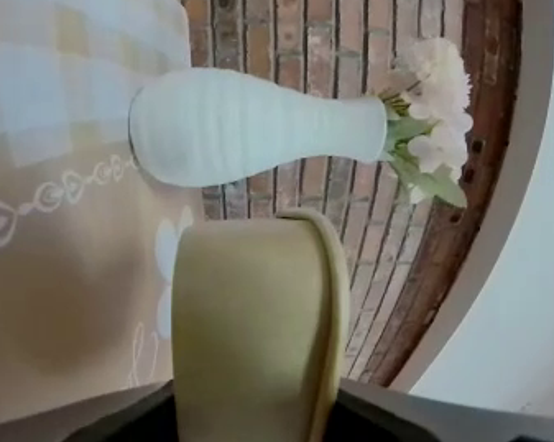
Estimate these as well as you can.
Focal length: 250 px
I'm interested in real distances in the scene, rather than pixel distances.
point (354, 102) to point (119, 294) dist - 0.240 m
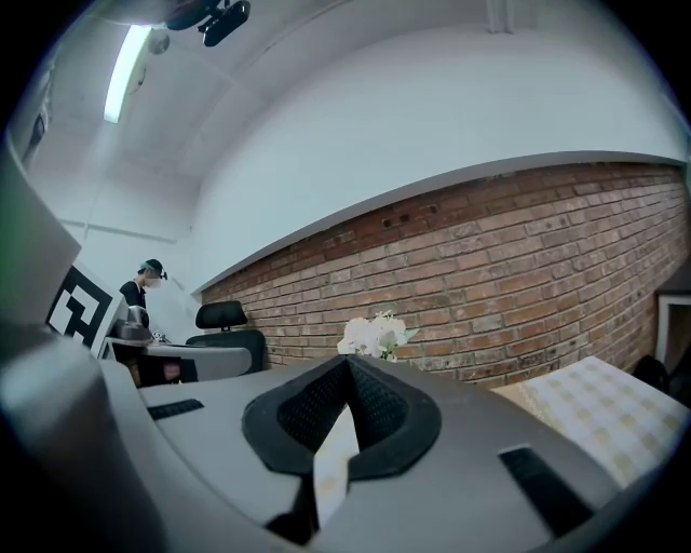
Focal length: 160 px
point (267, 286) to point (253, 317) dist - 0.282 m
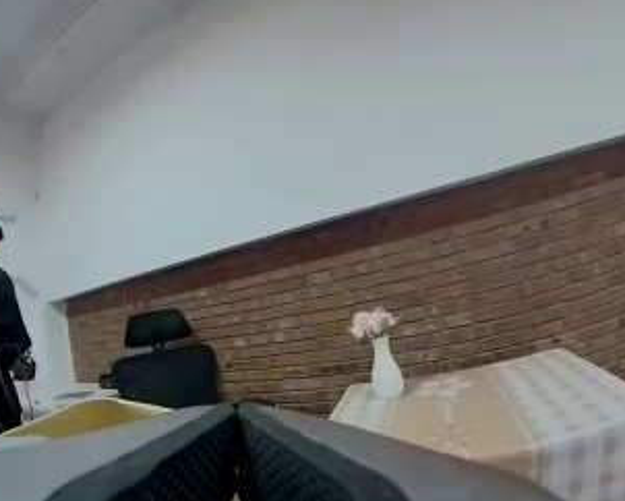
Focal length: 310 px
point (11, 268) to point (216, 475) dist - 2.863 m
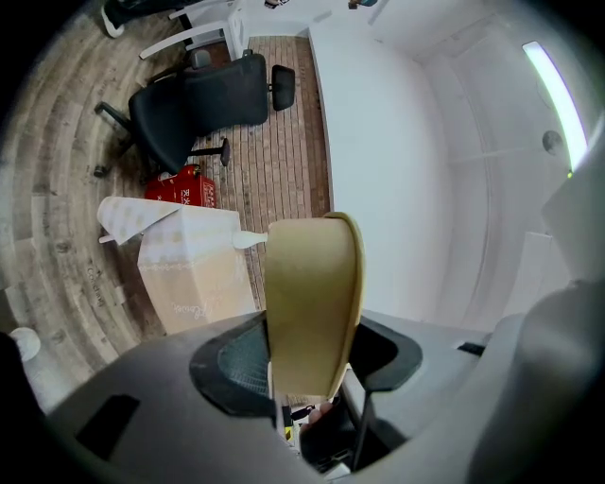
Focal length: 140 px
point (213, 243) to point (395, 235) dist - 1.387 m
